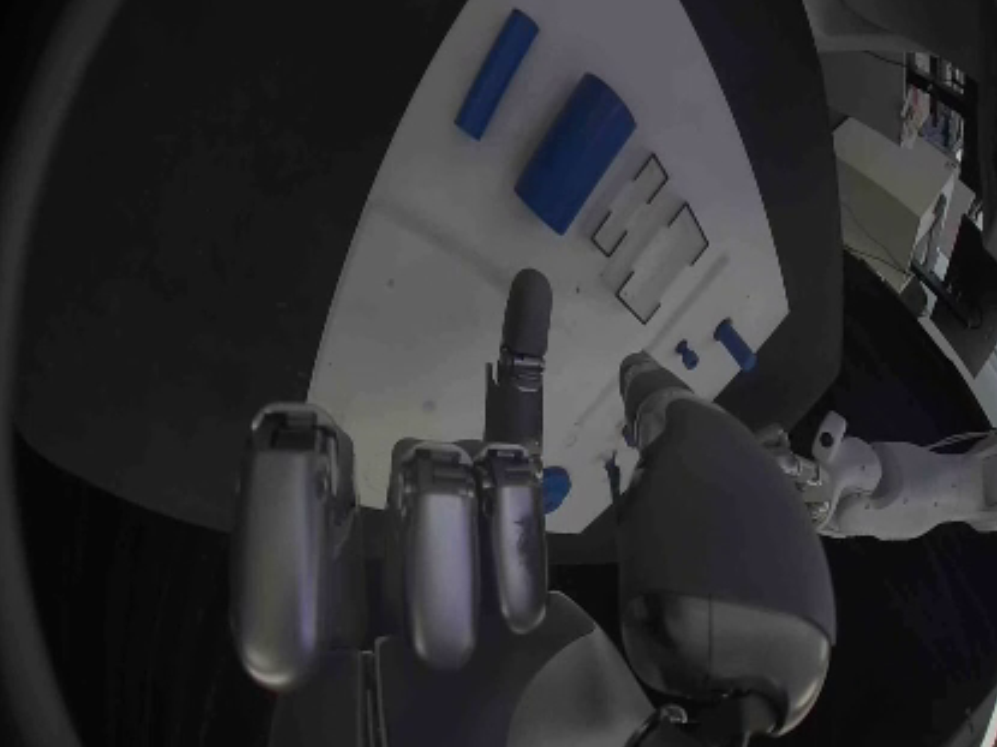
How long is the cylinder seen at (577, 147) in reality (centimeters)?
6.0 centimeters.

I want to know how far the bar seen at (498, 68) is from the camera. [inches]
4.2 inches.

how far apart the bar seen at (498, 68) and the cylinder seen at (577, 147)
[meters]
0.046 meters.

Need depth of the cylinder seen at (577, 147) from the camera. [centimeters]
12.9 centimeters.

